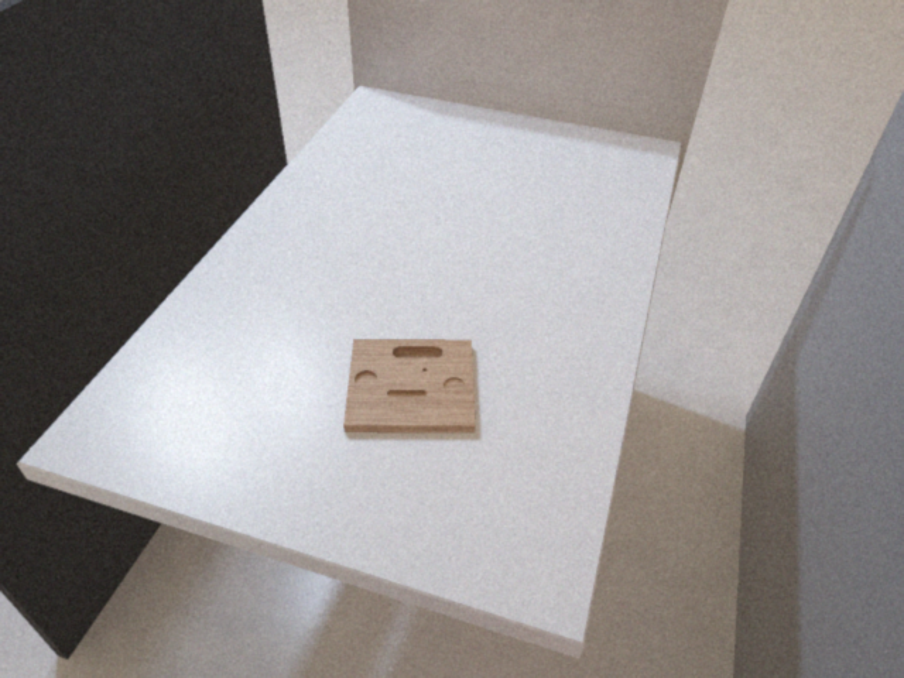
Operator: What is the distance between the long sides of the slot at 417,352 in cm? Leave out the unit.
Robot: 1.9
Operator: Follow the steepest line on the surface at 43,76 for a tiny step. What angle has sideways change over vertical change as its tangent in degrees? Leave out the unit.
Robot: 0
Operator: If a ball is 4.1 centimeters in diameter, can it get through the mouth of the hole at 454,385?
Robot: Nope
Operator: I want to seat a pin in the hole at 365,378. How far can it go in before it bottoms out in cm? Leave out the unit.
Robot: 0.4
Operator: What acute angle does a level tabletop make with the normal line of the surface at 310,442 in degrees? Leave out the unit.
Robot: 90
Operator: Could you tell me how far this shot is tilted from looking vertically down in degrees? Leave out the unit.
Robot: 45
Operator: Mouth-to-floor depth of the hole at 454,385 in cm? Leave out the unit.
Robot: 0.3
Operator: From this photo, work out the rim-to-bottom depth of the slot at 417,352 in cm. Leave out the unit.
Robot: 0.9
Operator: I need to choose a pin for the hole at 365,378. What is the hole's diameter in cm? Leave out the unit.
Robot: 2.4
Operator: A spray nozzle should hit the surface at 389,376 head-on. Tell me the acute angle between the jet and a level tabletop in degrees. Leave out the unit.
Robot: 90
